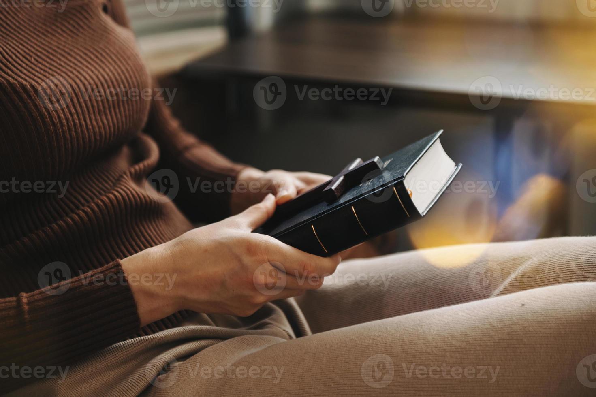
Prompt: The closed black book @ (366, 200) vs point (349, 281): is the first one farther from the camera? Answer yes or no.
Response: No

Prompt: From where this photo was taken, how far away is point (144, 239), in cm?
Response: 65.6 cm

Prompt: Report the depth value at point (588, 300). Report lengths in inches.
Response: 21.0 in

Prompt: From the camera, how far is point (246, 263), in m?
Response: 0.580 m

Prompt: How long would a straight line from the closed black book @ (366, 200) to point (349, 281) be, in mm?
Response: 139 mm

